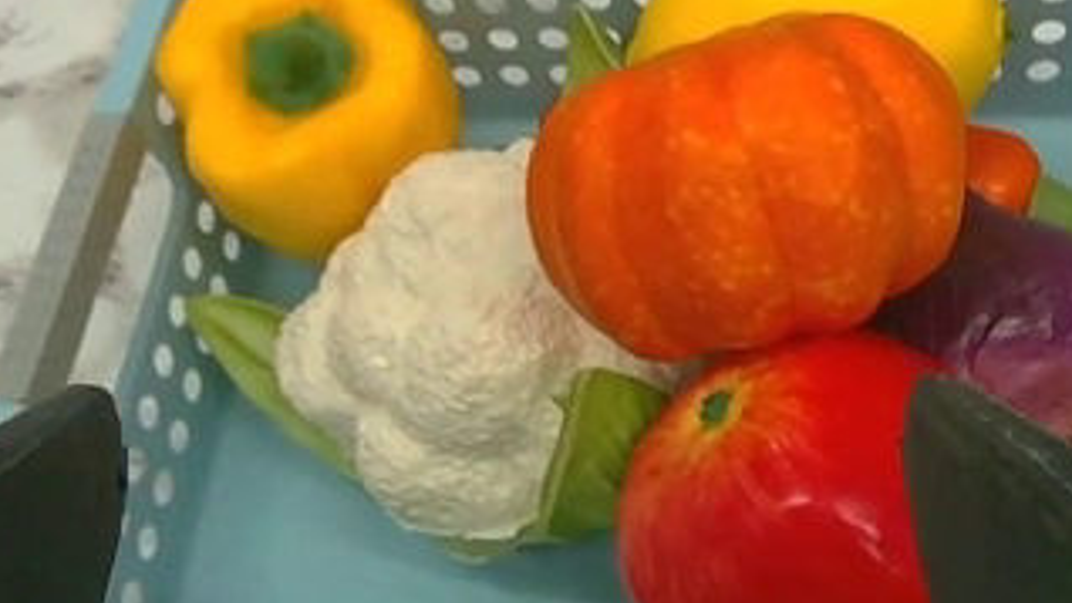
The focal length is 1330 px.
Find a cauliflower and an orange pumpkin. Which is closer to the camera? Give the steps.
Cauliflower: pixel (429, 352), depth ≈ 27.9 cm
Orange pumpkin: pixel (750, 183), depth ≈ 22.1 cm
Compare the depths: 22.1 < 27.9
Closer to the camera: orange pumpkin
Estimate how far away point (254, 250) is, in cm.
38.3
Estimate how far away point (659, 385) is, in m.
0.27
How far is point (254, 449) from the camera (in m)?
0.37
